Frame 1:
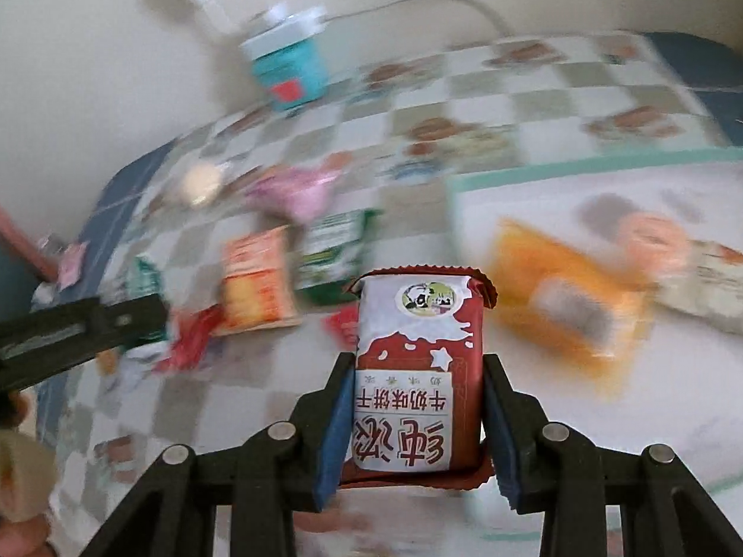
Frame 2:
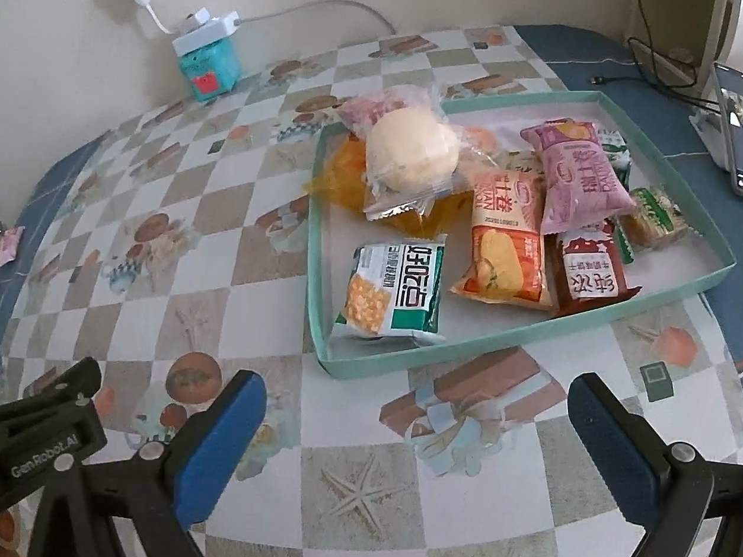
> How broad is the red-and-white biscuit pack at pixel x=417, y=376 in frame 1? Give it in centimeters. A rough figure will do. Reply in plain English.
Just about 4 centimeters.
